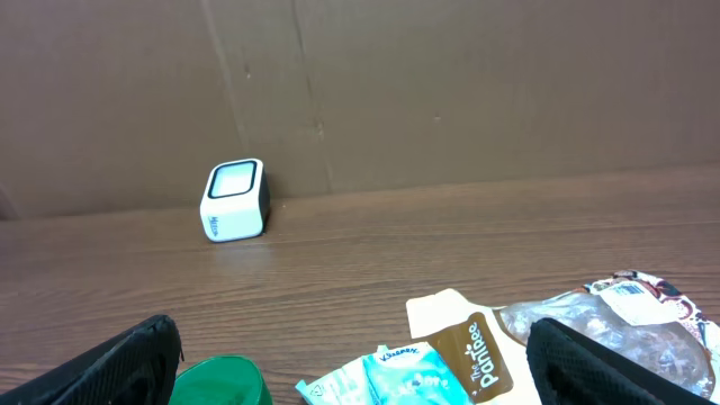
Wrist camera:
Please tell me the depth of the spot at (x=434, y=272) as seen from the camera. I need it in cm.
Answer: 41.1cm
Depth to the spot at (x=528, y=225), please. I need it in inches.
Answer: 18.3in
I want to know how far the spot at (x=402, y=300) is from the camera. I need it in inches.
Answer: 14.8in
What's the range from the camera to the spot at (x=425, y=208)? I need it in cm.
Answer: 55.2cm
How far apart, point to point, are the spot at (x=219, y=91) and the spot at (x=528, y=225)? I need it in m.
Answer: 0.517m
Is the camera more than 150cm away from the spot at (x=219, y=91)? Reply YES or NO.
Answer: NO
